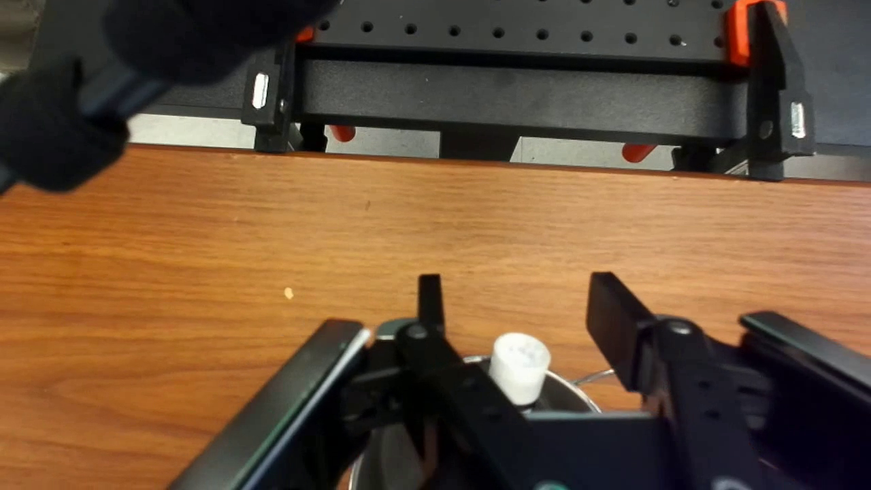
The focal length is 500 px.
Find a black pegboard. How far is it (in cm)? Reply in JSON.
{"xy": [558, 33], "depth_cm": 28.9}
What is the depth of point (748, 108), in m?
0.27
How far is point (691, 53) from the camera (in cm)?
28.6
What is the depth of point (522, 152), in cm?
31.6
